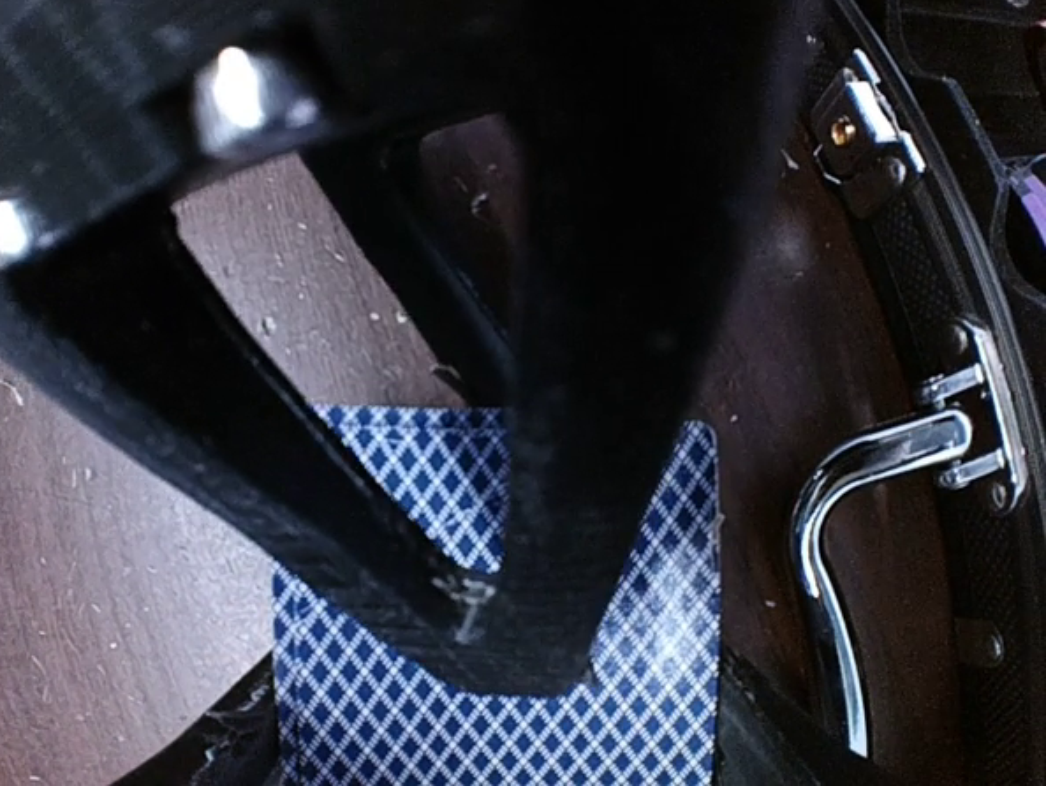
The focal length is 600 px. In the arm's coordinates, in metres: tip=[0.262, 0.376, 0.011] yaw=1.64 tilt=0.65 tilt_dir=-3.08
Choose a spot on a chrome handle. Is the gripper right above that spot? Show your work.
Chrome handle: pixel (927, 441)
Spot straight below the gripper: (500, 680)
Gap right in the picture ≈ 0.071 m
Gap up in the picture ≈ 0.035 m
Picture right, in the arm's axes = (cos(yaw), sin(yaw)) = (cos(1.64), sin(1.64)) = (-0.069, 0.998)
Picture up, in the arm's axes = (-sin(yaw), cos(yaw)) = (-0.998, -0.069)
Move = gap right × picture right + gap up × picture up = 0.071 × (-0.069, 0.998) + 0.035 × (-0.998, -0.069) = (-0.040, 0.068) m
New position = tip + move = (0.262, 0.376) + (-0.040, 0.068) = (0.222, 0.444) m
Length of the move = √((-0.040)² + 0.068²) = 0.079 m
Lined up (within 0.02 m)? 0.079 ≥ 0.02, so no
